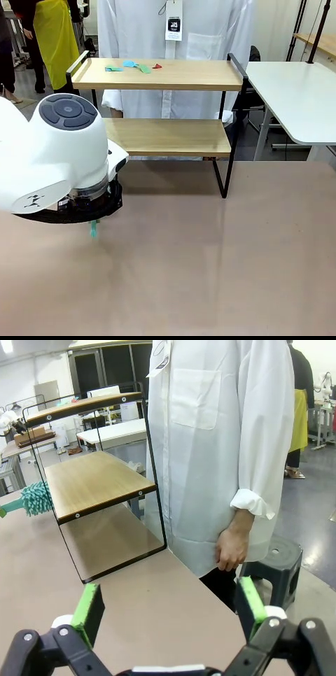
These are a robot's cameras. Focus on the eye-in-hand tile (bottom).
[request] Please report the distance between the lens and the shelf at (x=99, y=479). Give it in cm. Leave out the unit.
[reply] 57.4
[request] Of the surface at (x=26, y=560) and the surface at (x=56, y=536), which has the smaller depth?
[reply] surface at (x=26, y=560)
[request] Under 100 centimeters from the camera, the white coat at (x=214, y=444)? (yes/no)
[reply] Yes
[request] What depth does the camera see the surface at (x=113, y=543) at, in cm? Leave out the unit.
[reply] 62.0
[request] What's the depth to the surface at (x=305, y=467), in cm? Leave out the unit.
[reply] 292.5
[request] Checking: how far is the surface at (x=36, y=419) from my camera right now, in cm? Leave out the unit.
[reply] 34.7
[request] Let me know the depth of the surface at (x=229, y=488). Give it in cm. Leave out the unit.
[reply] 57.4
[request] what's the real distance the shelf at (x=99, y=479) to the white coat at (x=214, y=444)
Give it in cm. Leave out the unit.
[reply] 27.6
